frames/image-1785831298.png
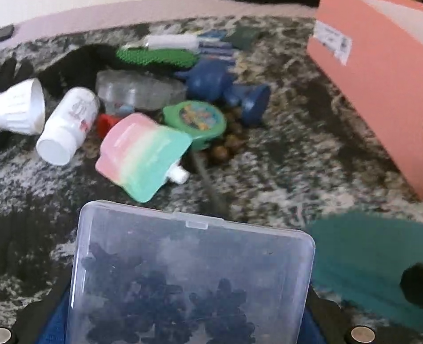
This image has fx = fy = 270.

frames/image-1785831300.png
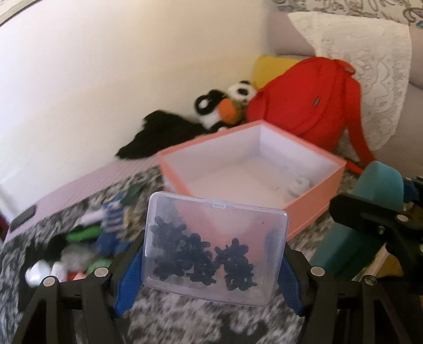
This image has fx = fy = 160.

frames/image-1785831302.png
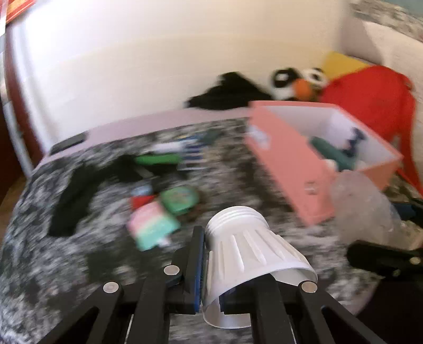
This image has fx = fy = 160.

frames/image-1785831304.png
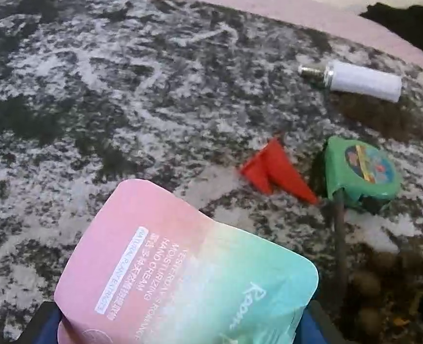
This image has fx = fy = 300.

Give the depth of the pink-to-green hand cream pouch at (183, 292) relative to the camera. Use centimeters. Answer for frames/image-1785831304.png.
9.4
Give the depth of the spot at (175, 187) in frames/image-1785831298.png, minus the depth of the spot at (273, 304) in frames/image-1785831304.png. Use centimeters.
17.6
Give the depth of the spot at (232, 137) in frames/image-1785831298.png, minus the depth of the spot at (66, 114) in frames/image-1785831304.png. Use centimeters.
10.1
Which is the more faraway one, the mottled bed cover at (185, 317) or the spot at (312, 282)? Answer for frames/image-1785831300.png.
mottled bed cover at (185, 317)
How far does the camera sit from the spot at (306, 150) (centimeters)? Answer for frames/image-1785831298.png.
33.0
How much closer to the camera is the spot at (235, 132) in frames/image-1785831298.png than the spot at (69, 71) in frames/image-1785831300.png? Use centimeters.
16.7
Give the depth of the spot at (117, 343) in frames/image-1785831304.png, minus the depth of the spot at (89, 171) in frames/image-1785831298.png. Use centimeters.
-19.2
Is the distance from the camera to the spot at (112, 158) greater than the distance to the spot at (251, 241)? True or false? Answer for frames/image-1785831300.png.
true
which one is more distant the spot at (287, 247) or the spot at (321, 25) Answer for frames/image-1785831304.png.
spot at (321, 25)
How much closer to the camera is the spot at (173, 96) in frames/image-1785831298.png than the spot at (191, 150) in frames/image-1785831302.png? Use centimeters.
18.2
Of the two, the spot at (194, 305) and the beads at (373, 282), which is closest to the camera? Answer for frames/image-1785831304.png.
spot at (194, 305)
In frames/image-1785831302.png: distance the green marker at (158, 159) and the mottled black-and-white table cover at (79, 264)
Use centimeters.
29.2
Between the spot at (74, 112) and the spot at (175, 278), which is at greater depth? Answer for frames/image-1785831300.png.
spot at (74, 112)
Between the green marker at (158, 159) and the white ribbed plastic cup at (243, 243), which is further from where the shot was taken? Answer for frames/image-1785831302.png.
green marker
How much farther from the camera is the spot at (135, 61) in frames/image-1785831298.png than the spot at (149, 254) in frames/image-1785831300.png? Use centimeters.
24.1
